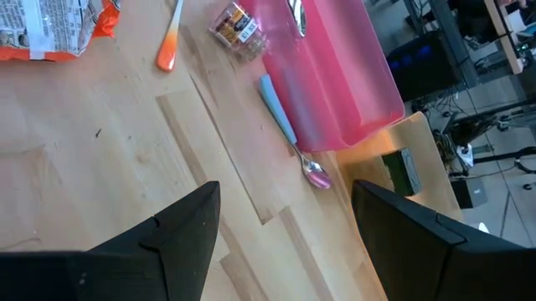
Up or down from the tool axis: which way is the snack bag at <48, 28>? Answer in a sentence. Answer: In gripper coordinates, the vertical direction toward the snack bag at <48, 28> is up.
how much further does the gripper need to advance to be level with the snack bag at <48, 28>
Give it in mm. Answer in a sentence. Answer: To be level with the snack bag at <48, 28>, the gripper must still advance 95mm.
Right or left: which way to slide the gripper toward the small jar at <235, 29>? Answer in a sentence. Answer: With the gripper as reference, the small jar at <235, 29> sits to the left.
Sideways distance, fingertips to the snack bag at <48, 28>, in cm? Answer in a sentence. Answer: The TCP must translate sideways to align with the snack bag at <48, 28>, by 15.2cm to the left.
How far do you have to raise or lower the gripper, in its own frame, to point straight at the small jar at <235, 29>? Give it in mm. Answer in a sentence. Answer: The up/down offset of the small jar at <235, 29> from the tool axis, in the gripper's frame, is 72mm up.
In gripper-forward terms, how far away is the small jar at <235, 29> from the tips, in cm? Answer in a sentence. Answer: The forward distance from the fingertips along the gripper's axis to the small jar at <235, 29> is 20.4cm.
